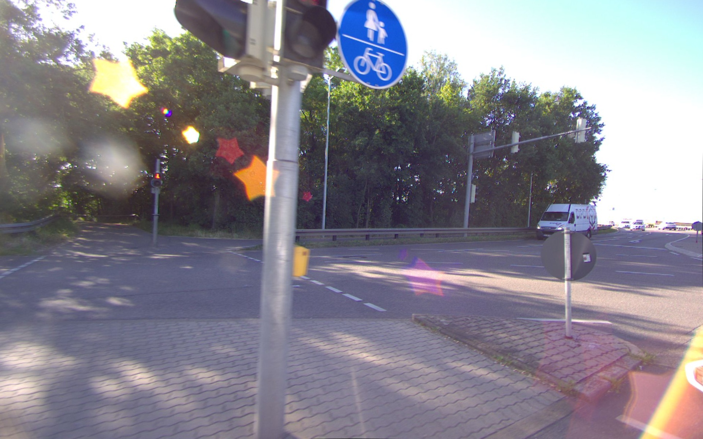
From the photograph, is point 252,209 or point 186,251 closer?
point 186,251

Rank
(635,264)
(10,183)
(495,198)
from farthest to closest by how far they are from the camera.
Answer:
(495,198)
(10,183)
(635,264)

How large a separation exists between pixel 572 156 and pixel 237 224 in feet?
100

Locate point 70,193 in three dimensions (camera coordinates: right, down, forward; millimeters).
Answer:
(-32539, -3200, 41425)

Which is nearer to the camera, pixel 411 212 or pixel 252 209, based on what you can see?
pixel 252 209

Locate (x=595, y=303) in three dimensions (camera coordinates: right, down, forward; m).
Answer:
(4.30, 1.40, 6.41)

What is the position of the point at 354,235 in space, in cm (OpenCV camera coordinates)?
(5, 72, 2109)

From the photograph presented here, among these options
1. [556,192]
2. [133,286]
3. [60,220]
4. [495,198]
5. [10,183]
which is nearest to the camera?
[133,286]

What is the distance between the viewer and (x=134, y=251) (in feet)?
40.5

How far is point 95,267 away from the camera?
27.3 feet

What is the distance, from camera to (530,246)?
17352 mm

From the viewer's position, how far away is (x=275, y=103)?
224cm

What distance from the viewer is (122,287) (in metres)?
6.18

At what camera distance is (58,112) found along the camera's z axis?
16.9m

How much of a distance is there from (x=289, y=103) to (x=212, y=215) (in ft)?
60.8

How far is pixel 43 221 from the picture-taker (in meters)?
15.5

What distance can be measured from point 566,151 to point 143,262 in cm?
3483

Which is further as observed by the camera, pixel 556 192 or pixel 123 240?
pixel 556 192

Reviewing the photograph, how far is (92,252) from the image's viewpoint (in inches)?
454

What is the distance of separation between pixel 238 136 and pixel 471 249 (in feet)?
38.5

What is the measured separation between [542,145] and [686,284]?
64.6ft

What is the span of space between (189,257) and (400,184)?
17632 mm

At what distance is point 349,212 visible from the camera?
25272 millimetres
